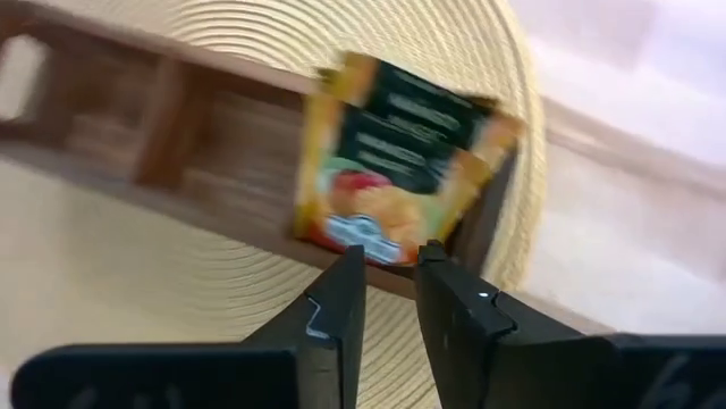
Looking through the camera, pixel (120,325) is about 22.4 centimetres away.
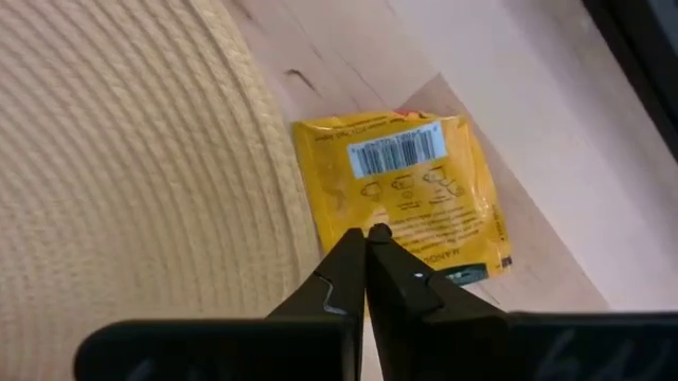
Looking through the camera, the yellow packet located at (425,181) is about 12.3 centimetres away.
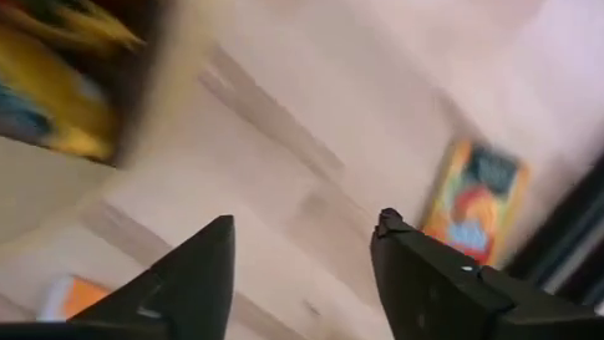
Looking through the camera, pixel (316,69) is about 23.7 centimetres away.
